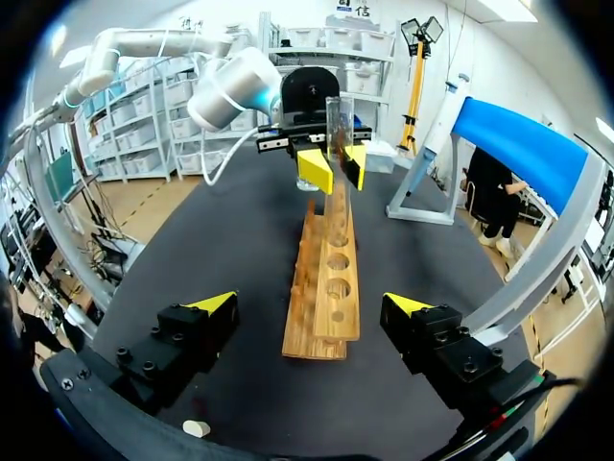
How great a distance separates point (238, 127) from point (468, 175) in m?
2.175

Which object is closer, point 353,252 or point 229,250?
point 353,252

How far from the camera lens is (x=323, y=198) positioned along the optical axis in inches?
17.30

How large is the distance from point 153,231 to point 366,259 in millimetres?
1852

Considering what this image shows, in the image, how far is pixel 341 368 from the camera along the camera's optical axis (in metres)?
0.175

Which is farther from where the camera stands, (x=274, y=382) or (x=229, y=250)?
(x=229, y=250)

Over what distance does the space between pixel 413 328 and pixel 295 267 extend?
229 millimetres

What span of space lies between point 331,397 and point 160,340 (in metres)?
0.182

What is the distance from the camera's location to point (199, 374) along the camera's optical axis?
152 mm

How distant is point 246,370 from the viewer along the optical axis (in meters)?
0.167

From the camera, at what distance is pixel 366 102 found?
1945 millimetres

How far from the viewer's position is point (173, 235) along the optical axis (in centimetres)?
32.3

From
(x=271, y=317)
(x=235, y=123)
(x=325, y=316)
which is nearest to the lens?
(x=325, y=316)

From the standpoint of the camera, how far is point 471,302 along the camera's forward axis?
225mm

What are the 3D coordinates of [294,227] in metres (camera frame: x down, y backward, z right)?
(0.005, -0.358, -0.030)

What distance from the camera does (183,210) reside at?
38.8cm

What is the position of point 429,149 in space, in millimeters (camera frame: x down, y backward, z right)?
(-113, -254, 179)

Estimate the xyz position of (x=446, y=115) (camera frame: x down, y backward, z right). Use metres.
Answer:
(-0.158, -0.215, 0.198)

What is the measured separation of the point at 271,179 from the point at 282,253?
10.14 inches

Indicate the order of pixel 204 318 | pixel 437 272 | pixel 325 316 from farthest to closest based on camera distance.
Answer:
pixel 437 272
pixel 325 316
pixel 204 318

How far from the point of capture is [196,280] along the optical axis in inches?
10.00

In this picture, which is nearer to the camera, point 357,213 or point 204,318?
point 204,318

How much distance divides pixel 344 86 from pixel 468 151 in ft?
5.468
